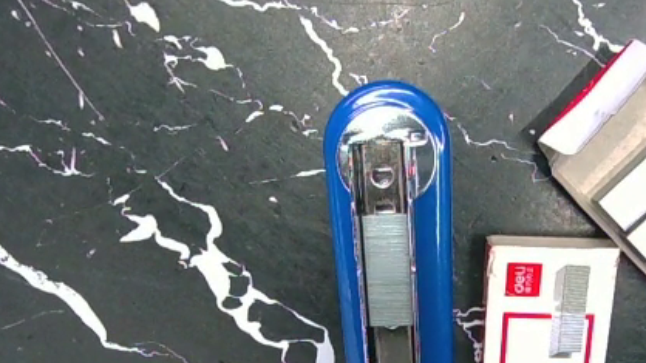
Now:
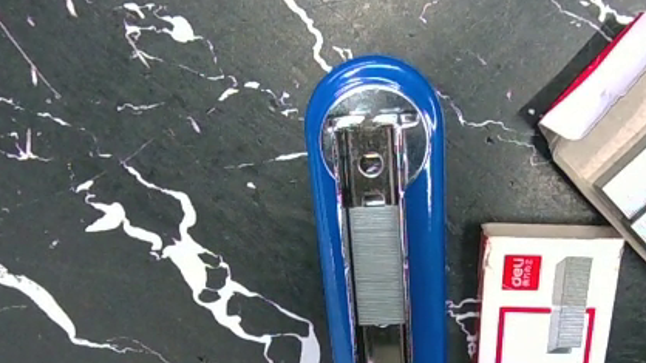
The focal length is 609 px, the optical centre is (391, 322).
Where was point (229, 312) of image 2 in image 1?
[250, 319]
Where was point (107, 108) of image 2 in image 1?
[145, 129]
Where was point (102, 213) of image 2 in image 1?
[136, 225]
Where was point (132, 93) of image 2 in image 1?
[168, 115]
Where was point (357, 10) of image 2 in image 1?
[372, 40]
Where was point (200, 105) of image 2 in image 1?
[228, 126]
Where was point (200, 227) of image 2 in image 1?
[225, 238]
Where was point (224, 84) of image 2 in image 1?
[251, 107]
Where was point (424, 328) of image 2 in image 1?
[431, 332]
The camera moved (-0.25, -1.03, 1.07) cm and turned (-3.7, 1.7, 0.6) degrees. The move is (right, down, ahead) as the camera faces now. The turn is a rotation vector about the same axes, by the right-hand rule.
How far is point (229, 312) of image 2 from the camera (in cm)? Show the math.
Match in image 1: (250, 319)
Lens distortion: small
Corrected for the turn = (250, 319) rotated by (3.7, -1.7, -0.6) degrees = (230, 281)
Parallax in y = 281 - 312 = -31 px
Pixels from centre = 281 - 322 = -41 px
Depth = (focal length * move down - pixels from centre * move ahead) / parallax = (609 * (-1.03) - (-41) * 1.07) / (-31) = (-627.27 - (-43.87)) / (-31) = -583.4 / (-31) = 18.8 cm
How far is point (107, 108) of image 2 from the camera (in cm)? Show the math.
Match in image 1: (145, 129)
Lens distortion: small
Corrected for the turn = (145, 129) rotated by (3.7, -1.7, -0.6) degrees = (115, 85)
Parallax in y = 85 - 108 = -23 px
Pixels from centre = 85 - 322 = -237 px
Depth = (focal length * move down - pixels from centre * move ahead) / parallax = (609 * (-1.03) - (-237) * 1.07) / (-23) = (-627.27 - (-253.59)) / (-23) = -373.68 / (-23) = 16.2 cm
